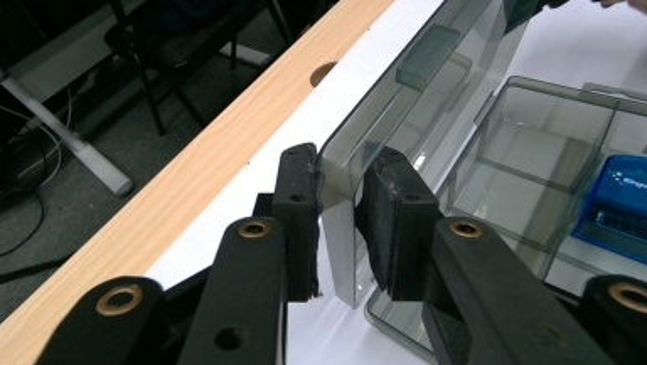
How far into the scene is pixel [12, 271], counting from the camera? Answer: Pixel [12, 271] is at a depth of 45.1 inches.
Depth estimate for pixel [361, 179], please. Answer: Pixel [361, 179] has a depth from the camera of 4.0 inches.
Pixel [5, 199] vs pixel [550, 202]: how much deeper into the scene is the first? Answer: From the viewpoint, pixel [5, 199] is farther than pixel [550, 202] by approximately 43.3 inches.
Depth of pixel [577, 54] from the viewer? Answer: Pixel [577, 54] appears at a camera distance of 12.3 inches.
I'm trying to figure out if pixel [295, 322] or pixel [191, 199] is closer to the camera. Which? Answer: Of pixel [295, 322] and pixel [191, 199], nearest the camera position is pixel [295, 322].
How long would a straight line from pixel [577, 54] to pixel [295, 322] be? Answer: A string stretched from pixel [577, 54] to pixel [295, 322] would measure 12.5 inches.
